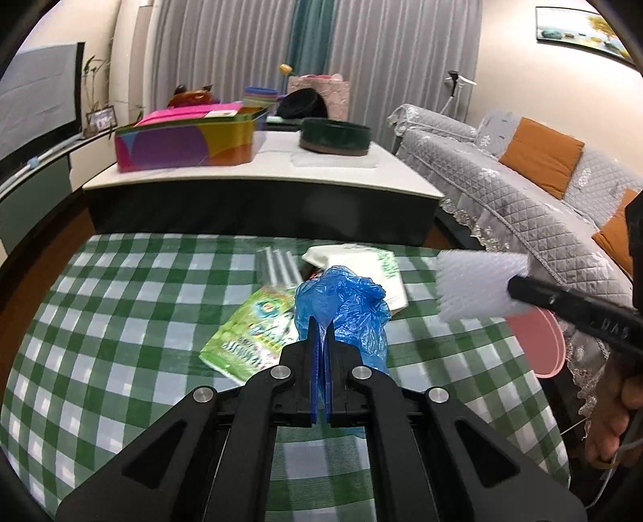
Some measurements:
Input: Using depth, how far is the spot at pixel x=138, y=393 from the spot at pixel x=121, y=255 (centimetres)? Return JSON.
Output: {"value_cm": 22.7}
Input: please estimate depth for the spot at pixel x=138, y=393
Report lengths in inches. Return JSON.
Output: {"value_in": 6.0}
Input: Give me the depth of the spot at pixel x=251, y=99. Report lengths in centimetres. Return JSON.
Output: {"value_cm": 65.3}
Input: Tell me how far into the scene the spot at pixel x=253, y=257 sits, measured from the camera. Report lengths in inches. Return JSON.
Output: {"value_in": 12.7}
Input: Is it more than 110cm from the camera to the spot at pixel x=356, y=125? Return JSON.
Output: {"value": false}
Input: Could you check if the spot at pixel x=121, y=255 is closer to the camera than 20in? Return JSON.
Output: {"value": true}
